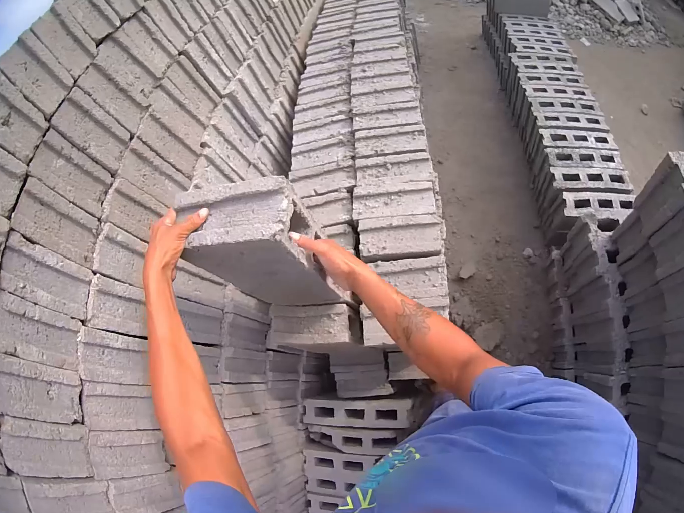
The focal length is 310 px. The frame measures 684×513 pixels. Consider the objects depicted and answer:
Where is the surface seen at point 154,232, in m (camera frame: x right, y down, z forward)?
(-0.283, -0.035, 0.399)

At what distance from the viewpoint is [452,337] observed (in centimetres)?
38.9

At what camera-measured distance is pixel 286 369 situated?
1058mm

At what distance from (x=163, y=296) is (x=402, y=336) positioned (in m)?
0.343

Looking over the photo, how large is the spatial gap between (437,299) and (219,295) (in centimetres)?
57.1

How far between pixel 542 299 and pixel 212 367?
130.4 centimetres

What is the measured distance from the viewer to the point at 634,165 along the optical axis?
4.022ft

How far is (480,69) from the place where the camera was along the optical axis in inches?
68.13

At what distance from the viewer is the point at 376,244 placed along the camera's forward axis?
0.734 m

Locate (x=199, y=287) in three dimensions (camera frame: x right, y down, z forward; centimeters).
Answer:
(-37.4, 7.7, 74.0)

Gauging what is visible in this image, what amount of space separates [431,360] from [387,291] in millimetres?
123

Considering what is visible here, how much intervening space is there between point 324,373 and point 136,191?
1.053 m

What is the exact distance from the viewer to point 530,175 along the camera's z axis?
1.406 meters

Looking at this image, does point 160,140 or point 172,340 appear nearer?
point 172,340

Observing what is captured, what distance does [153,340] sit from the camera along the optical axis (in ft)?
1.081

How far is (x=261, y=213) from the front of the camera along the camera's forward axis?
1.354ft

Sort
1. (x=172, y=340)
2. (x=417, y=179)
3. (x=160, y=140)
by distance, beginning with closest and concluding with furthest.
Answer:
(x=172, y=340) < (x=160, y=140) < (x=417, y=179)

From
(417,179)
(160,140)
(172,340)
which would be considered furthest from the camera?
(417,179)

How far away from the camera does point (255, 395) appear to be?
872 millimetres

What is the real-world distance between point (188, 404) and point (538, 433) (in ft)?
1.153

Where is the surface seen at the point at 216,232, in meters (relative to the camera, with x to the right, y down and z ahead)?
(-0.177, -0.034, 0.408)
